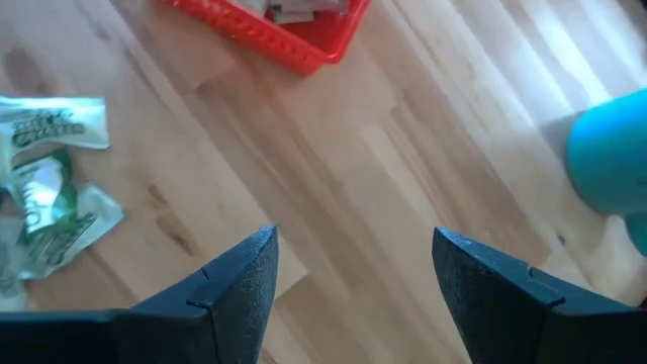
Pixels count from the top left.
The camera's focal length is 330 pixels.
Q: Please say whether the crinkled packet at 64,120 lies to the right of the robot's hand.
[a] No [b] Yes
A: [a]
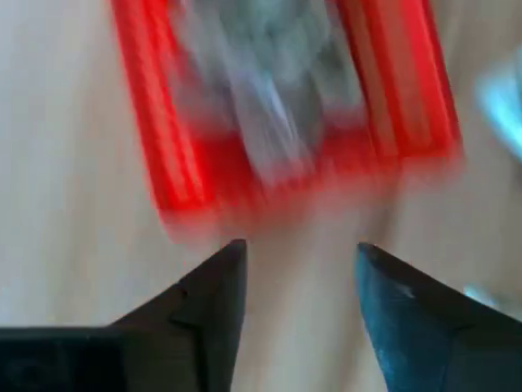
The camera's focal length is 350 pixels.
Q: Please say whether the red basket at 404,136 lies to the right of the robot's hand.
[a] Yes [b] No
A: [a]
